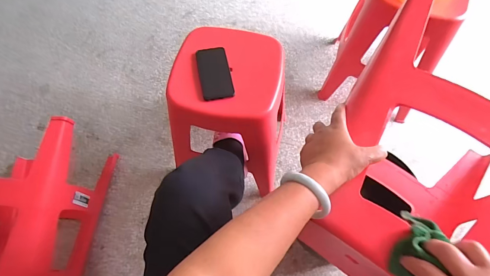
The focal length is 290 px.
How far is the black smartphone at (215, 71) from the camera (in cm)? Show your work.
Edge pixels: (209, 48), (220, 99)
Physical size parallel to the image plane ≈ 13.3 cm
Size in pixels = √((220 - 209)² + (99 - 48)²) = 52 px
Distance = focal length × physical size / size in pixels = 290 × 13.3 / 52 = 74.2 cm
